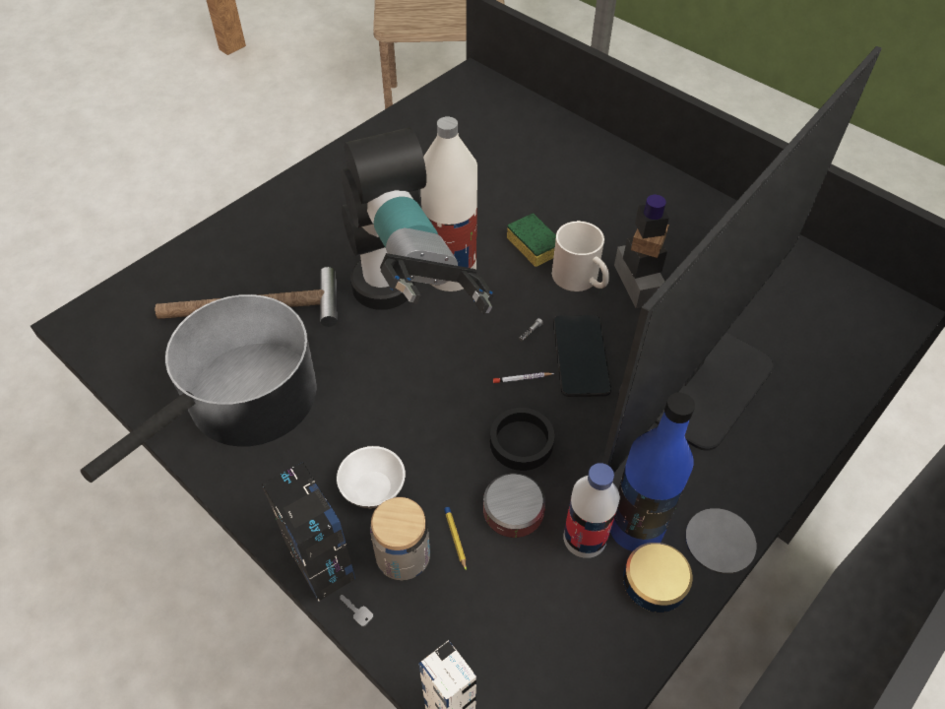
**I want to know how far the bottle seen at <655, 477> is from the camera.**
It's roughly 964 mm from the lens.

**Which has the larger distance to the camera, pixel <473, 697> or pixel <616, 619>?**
Farther: pixel <616, 619>

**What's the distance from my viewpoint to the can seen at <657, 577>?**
It's roughly 1056 mm from the lens.

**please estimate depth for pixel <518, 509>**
Somewhere near 1114 mm.

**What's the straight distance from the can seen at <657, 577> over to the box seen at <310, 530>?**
About 445 mm, straight-line.

